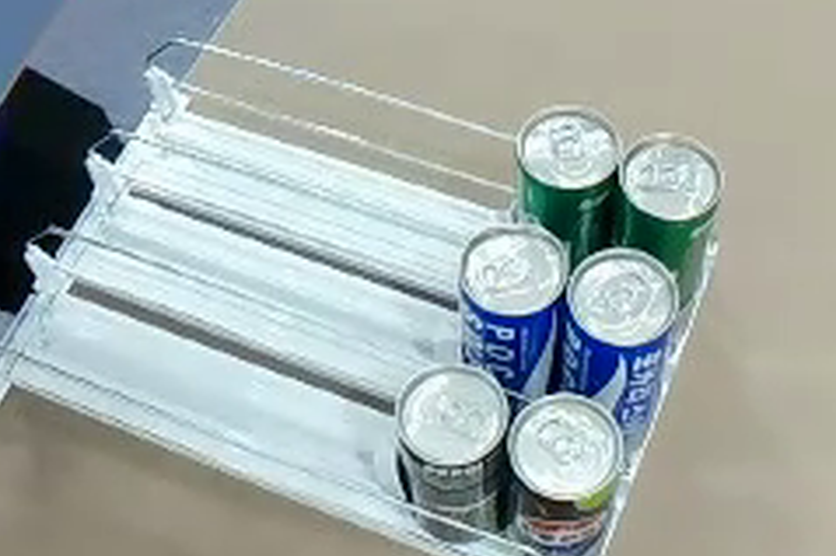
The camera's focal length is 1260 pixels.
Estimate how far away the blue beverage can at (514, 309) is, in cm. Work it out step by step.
True span: about 4.4 cm
Edge pixels: (464, 303), (558, 315)
Span in the image = sqrt((558 - 464)^2 + (315 - 303)^2) = 95 px
Depth = focal length * true span / span in the image = 1260 * 4.4 / 95 = 58.4 cm
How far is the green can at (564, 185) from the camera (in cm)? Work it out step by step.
True span: about 4.7 cm
Edge pixels: (519, 185), (613, 185)
Span in the image = 613 - 519 = 94 px
Depth = focal length * true span / span in the image = 1260 * 4.7 / 94 = 63.0 cm
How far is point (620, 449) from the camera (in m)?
0.557
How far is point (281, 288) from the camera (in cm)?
74.6
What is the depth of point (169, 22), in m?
2.078
